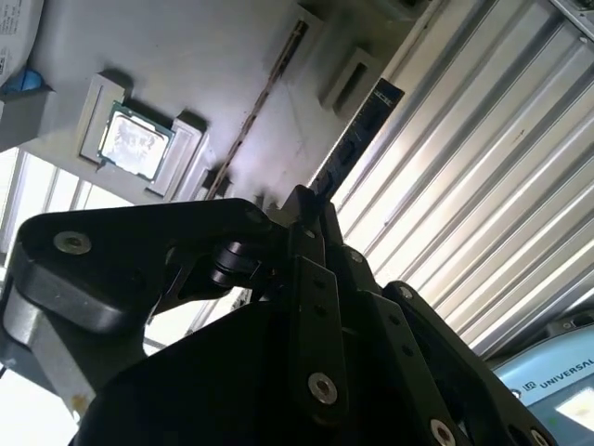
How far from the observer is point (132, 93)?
21.2 centimetres

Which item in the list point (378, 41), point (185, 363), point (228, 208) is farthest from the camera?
point (378, 41)

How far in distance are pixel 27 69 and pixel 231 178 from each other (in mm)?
127

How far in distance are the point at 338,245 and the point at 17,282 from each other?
0.089 m

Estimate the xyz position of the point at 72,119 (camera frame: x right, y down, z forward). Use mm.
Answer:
(-135, -62, 219)

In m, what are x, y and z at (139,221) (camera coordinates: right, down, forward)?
(-0.038, 0.000, 0.089)

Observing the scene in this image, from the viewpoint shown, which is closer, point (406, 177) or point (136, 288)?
point (136, 288)

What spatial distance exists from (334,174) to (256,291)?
58mm

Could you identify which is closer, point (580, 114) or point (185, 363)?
point (185, 363)

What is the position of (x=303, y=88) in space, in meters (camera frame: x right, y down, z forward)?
(0.004, -0.077, 0.210)

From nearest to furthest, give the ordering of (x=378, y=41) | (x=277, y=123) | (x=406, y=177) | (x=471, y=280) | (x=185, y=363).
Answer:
(x=185, y=363), (x=378, y=41), (x=277, y=123), (x=406, y=177), (x=471, y=280)

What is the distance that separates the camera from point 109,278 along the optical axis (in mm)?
70

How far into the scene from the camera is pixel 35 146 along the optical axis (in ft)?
0.745

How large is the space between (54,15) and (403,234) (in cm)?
25.0

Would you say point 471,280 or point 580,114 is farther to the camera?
point 471,280

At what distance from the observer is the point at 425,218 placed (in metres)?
0.261

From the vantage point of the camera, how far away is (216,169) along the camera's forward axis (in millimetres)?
233

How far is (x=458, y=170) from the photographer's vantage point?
0.244 m

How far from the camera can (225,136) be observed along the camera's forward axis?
0.734ft

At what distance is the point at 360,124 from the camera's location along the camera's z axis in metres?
0.133

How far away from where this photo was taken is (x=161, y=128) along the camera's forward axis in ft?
0.697

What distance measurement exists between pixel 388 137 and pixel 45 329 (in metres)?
0.210
